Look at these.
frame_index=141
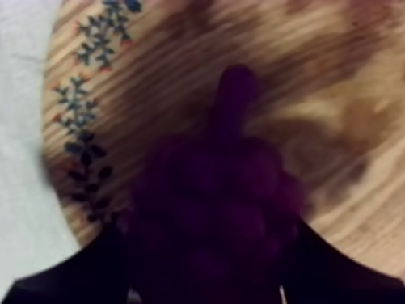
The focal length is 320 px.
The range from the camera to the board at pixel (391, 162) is 14 cm.
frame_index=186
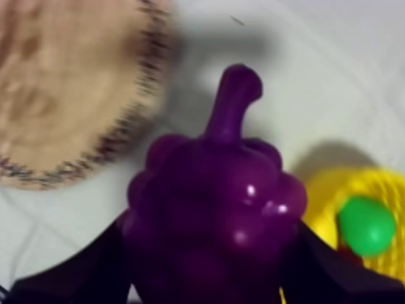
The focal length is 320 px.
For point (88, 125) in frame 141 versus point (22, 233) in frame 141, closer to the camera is point (88, 125) in frame 141.
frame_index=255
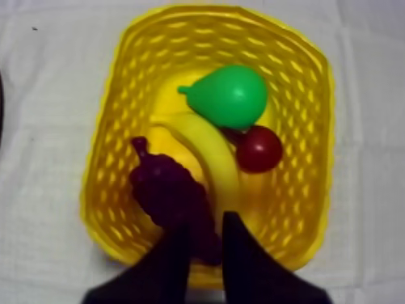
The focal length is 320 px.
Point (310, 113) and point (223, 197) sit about 11 cm from each other.
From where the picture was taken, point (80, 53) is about 33 cm away.
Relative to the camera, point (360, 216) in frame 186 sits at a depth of 29 cm.
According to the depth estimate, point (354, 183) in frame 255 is 33 cm from the camera.
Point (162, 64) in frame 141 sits 12 cm from the camera.
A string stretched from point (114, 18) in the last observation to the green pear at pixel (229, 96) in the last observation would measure 19 cm.
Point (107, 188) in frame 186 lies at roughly 32 cm from the camera.
